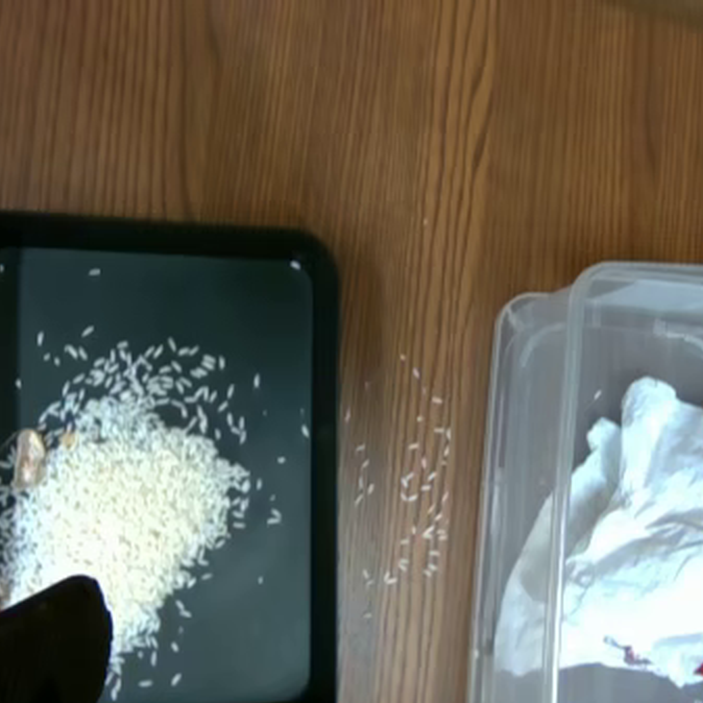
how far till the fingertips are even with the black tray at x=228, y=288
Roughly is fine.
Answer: Around 29 centimetres
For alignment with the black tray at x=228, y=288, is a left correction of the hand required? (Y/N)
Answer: Y
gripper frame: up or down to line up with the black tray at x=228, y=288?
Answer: Down
